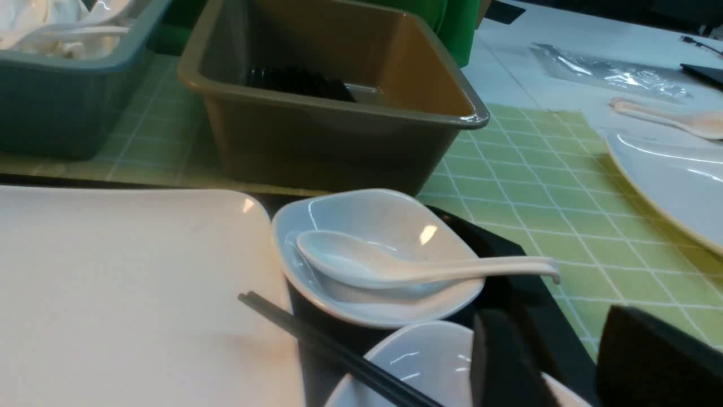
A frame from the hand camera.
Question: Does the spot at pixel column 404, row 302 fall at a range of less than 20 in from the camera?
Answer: Yes.

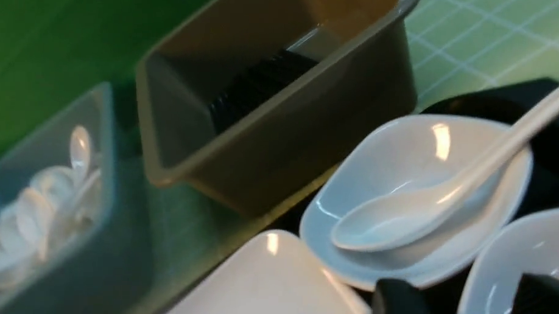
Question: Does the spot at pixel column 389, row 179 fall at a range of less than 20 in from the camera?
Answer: Yes.

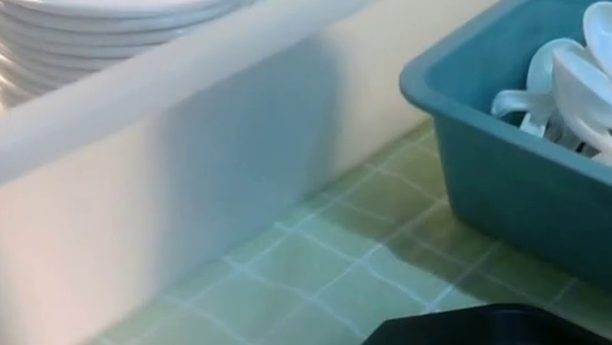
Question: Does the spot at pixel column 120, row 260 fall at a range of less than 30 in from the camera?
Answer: Yes.

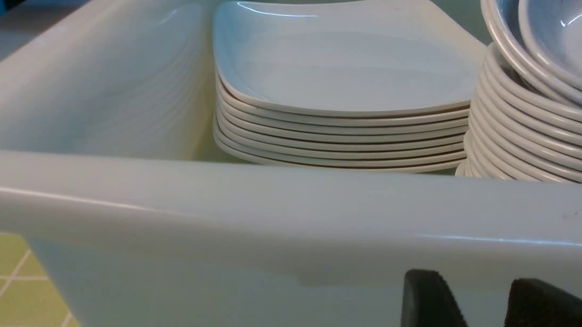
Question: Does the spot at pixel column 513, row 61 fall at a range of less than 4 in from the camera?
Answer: No.

